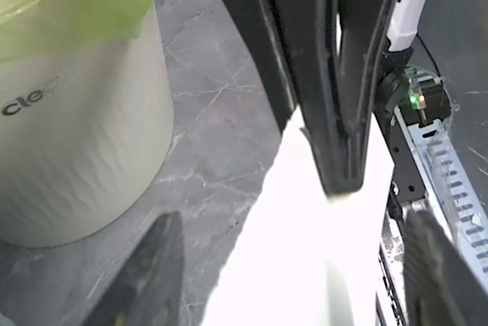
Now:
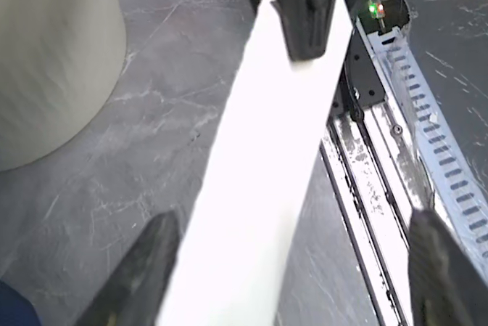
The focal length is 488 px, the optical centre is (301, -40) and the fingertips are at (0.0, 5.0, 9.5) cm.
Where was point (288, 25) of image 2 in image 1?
[319, 153]
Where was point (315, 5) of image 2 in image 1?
[348, 132]
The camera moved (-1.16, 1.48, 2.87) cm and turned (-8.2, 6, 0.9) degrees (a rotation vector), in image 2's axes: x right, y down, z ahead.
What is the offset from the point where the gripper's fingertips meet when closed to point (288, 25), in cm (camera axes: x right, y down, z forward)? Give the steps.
Match in image 1: (319, 153)
Lens distortion: small, but non-square pixels can throw off triangulation
Estimated depth ≈ 12.3 cm
Right of the camera = (x − centre x) × depth / focal length = (288 − 301) × 12.3 / 488 = -0.3 cm
Down from the camera = (y − centre y) × depth / focal length = (25 − (-40)) × 12.3 / 488 = 1.6 cm
Offset = (right, down, depth) − fingertips = (-0.3, 1.6, 12.3) − (0.0, 5.0, 9.5) = (-0.3, -3.4, 2.8) cm
Between the fingers? no
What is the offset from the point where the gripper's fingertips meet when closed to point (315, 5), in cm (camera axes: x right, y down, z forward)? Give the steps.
Match in image 1: (348, 132)
Lens distortion: small, but non-square pixels can throw off triangulation
Estimated depth ≈ 12.6 cm
Right of the camera = (x − centre x) × depth / focal length = (315 − 301) × 12.6 / 488 = 0.4 cm
Down from the camera = (y − centre y) × depth / focal length = (5 − (-40)) × 12.6 / 488 = 1.2 cm
Offset = (right, down, depth) − fingertips = (0.4, 1.2, 12.6) − (0.0, 5.0, 9.5) = (0.4, -3.8, 3.1) cm
Between the fingers? no
